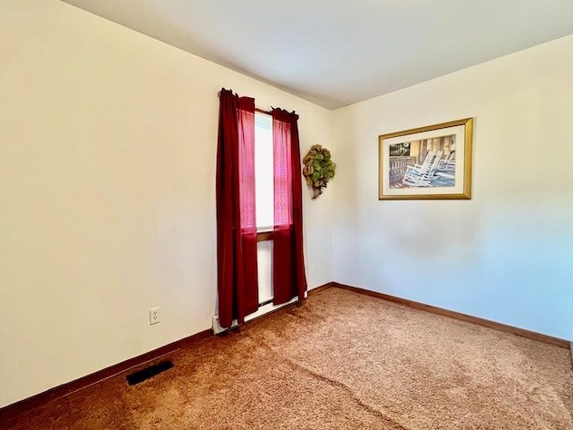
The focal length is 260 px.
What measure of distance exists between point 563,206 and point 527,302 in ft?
2.80

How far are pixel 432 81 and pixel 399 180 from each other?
3.50 feet

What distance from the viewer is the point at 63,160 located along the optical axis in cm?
163

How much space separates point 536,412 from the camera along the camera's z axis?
145 cm

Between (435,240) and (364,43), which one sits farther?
(435,240)

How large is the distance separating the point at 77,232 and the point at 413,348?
102 inches

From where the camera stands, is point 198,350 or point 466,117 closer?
point 198,350

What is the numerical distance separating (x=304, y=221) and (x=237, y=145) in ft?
4.37

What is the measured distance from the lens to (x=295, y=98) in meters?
3.11

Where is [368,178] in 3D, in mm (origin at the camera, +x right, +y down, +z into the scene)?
(1027, -459, 3285)

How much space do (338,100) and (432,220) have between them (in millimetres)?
1804

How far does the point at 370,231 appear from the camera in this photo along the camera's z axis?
10.8ft

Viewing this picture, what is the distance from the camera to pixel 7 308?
4.82 feet

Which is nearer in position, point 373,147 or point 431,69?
point 431,69

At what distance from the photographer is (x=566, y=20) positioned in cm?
186

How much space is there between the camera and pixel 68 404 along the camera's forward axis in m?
1.57

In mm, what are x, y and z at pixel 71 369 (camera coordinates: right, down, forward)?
(-1366, 981, 1666)

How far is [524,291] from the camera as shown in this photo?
2285 millimetres

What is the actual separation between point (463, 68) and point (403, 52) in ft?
2.52

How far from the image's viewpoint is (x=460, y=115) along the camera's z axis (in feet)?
8.42

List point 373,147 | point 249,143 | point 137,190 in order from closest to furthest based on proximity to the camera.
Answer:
point 137,190
point 249,143
point 373,147

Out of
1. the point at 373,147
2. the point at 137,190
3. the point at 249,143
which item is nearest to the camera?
the point at 137,190

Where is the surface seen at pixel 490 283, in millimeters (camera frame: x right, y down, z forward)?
(1907, 641, 2458)
